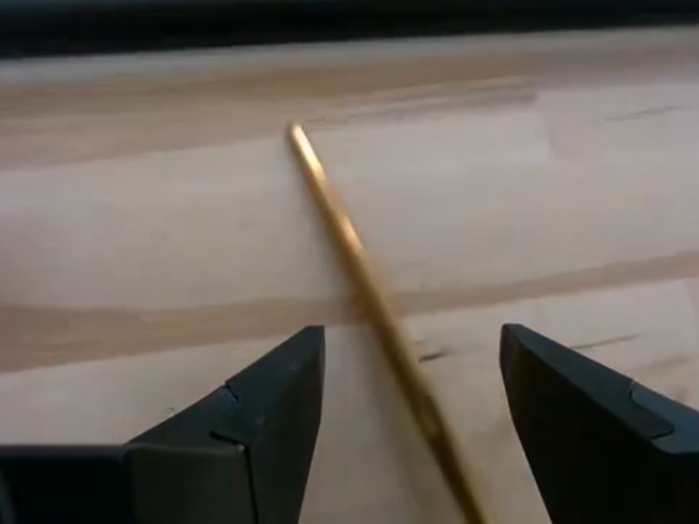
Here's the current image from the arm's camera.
Operator: How much more must the gripper move forward for its fingers to be level with the slim gold handle near <376, 300> in cm?
Robot: About 2.5 cm, forward only.
Operator: Gripper needs to face the slim gold handle near <376, 300>. What's the shift across and up/down in cm?
Robot: You'd go 1.0 cm left and 0.1 cm up.
